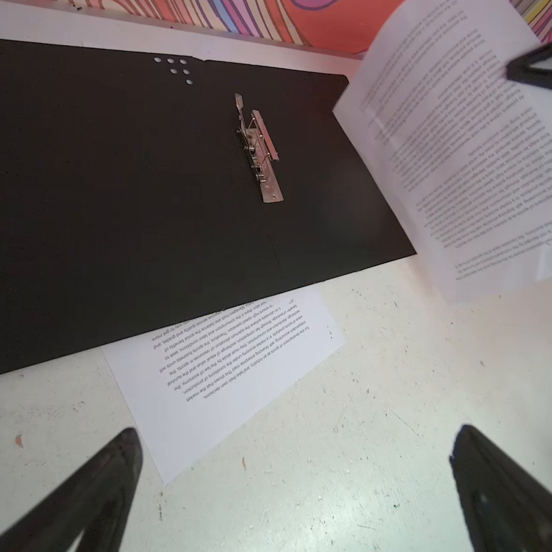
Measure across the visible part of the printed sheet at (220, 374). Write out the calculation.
True size ~ 21.0 cm
Edge pixels: (133, 416), (335, 321)
Size in pixels = sqrt((335 - 133)**2 + (416 - 321)**2) = 223 px
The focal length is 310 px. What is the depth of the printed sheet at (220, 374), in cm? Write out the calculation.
Distance from the camera = focal length * true size / size in pixels = 310 * 21.0 / 223 = 29.2 cm
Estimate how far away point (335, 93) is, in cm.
50.4
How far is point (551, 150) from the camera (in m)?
0.268
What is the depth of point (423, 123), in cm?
33.5
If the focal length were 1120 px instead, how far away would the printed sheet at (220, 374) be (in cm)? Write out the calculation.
Distance from the camera = focal length * true size / size in pixels = 1120 * 21.0 / 223 = 105.5 cm
